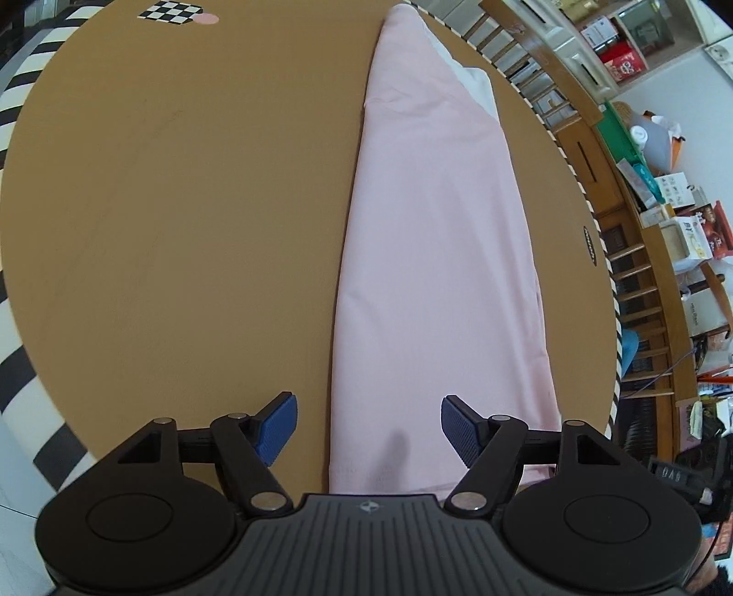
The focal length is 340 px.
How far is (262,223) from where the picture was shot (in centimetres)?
18.6

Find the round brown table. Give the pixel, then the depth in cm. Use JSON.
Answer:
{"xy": [183, 206], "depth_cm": 16.1}

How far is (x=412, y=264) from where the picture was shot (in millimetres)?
240

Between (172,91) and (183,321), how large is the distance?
16.9 centimetres

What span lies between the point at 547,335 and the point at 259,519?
1.135ft

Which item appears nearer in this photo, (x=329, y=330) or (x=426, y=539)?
(x=426, y=539)

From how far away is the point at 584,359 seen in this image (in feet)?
1.242

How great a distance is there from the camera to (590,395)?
1.212ft

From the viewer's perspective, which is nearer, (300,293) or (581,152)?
(300,293)

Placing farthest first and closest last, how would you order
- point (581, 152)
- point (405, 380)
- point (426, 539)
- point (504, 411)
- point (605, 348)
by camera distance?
point (581, 152)
point (605, 348)
point (504, 411)
point (405, 380)
point (426, 539)

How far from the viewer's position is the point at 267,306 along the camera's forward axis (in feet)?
0.575

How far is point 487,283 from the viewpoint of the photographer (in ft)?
0.939

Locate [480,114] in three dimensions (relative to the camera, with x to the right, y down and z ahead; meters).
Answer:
(0.153, -0.279, 0.389)

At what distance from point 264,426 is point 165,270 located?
101mm

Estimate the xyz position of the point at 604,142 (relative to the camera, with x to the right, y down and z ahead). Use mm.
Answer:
(801, -600, 844)

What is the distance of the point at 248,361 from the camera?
162mm

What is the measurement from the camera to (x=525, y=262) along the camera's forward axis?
1.106 ft

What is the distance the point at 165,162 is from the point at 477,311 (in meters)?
0.249

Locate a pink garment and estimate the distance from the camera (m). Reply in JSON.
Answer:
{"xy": [435, 256], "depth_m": 0.258}
